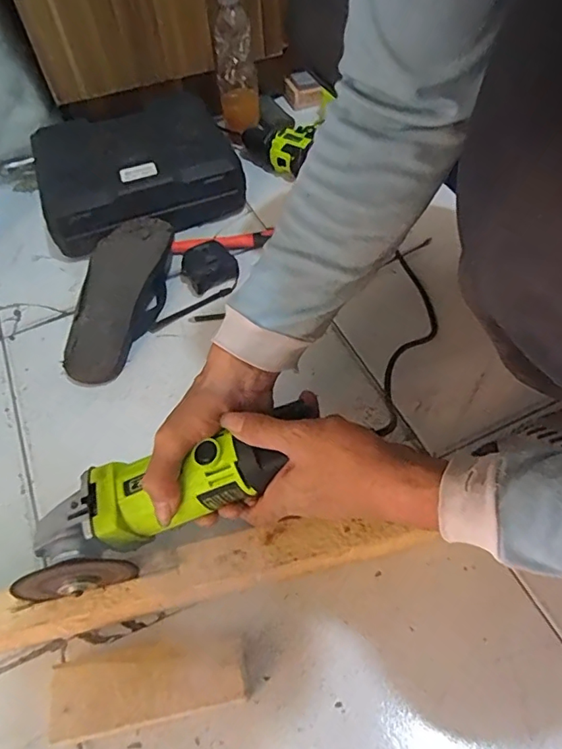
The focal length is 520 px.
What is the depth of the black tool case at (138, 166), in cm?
81.7
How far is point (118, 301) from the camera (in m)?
0.66
